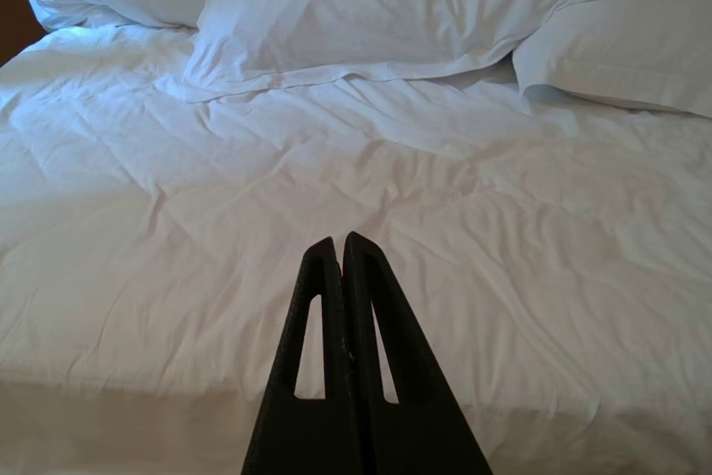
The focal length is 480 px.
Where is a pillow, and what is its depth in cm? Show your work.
Pixel: (271, 45)
Endpoints: (194, 50), (510, 50)
Size in pixels = 510 - 194 = 316 px
Real size ≈ 62.2 cm
Depth = focal length * real size / size in pixels = 480 * 62.2 / 316 = 94.5 cm
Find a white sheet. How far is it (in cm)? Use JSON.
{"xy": [67, 240], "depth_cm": 62.2}
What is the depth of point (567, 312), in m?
0.52
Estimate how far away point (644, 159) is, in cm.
72.6
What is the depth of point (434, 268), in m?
0.57
